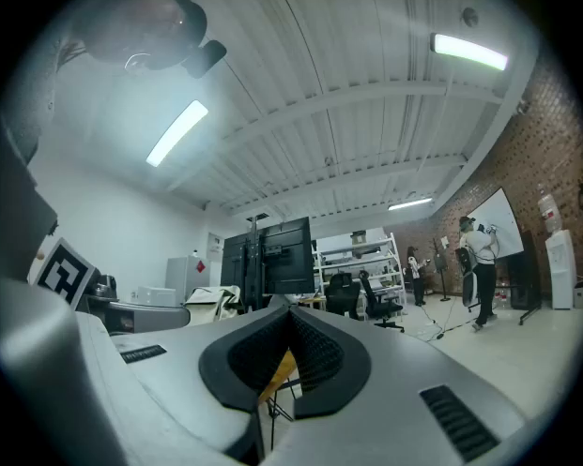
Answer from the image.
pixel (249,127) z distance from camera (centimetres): 153
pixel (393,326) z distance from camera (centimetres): 201
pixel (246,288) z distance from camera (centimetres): 140
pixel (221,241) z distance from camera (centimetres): 307
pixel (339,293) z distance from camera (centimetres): 175
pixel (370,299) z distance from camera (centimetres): 211
